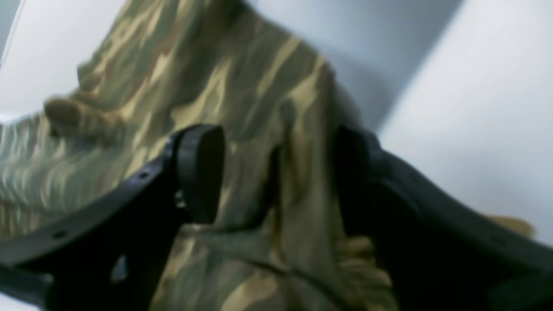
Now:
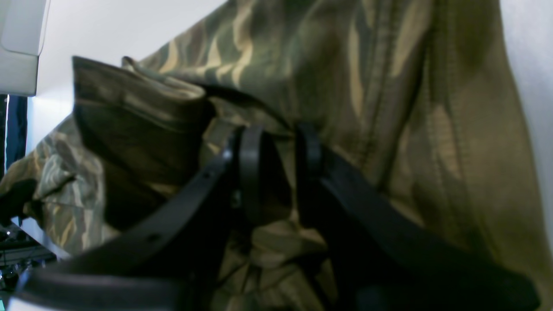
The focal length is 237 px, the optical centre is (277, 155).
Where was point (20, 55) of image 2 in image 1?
out of view
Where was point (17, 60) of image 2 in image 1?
out of view
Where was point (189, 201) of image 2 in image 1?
on the gripper
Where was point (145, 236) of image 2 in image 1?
on the gripper
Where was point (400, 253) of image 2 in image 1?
on the gripper
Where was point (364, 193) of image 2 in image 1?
on the gripper
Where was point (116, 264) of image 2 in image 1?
on the gripper
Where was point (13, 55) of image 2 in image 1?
out of view
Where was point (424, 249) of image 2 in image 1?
on the gripper
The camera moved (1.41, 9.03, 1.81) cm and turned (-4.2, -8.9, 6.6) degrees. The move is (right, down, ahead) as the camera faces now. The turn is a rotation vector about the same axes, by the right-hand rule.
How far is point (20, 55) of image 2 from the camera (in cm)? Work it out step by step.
Match in image 1: out of view, so can't triangulate
Depth by eye ≈ 58.4 cm
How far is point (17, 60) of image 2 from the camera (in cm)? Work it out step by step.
Match in image 1: out of view, so can't triangulate
Depth by eye ≈ 58.1 cm
